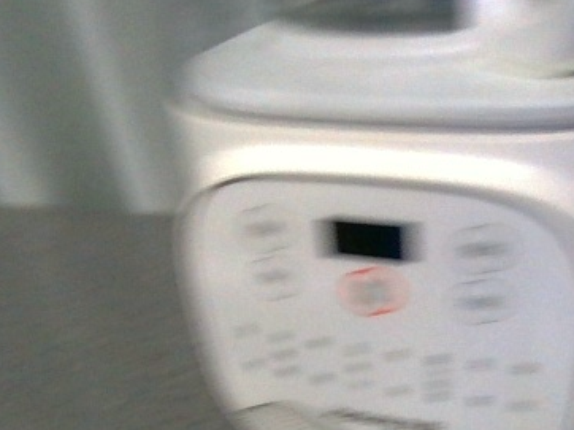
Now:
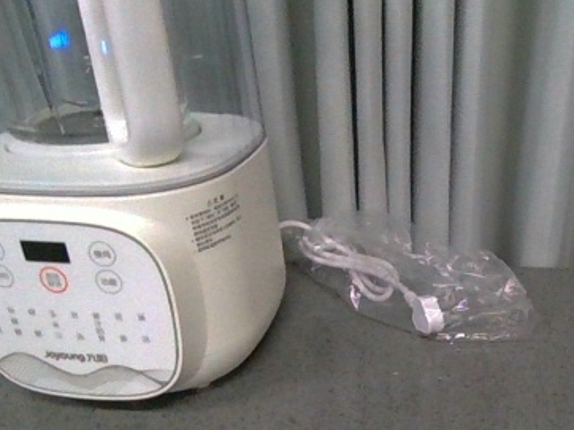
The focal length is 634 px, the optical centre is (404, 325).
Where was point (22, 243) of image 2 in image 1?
[334, 222]
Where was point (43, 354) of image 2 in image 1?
[322, 412]
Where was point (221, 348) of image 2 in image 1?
out of view
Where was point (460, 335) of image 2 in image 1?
out of view
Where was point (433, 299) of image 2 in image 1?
out of view
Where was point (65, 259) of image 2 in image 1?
[411, 255]
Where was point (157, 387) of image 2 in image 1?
out of view
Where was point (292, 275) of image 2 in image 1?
out of view
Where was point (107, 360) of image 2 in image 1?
out of view
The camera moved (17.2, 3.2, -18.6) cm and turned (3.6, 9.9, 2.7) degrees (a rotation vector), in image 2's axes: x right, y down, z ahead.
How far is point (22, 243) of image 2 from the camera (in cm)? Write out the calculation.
Match in image 1: (334, 222)
Lens distortion: small
Without the rotation = (334, 222) rotated by (-3.6, -9.9, -2.7) degrees = (217, 266)
Disparity in x = 217 - 22 = 195 px
Pixels from centre = 217 - 404 = -187 px
Depth = (focal length * move right - pixels from centre * move ahead) / disparity = (634 * 17.2 - (-187) * (-18.6)) / 195 = (10904.8 - 3478.2) / 195 = 7426.6 / 195 = 38.1 cm
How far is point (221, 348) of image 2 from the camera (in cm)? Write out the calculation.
Match in image 1: out of view, so can't triangulate
Depth: about 44.9 cm
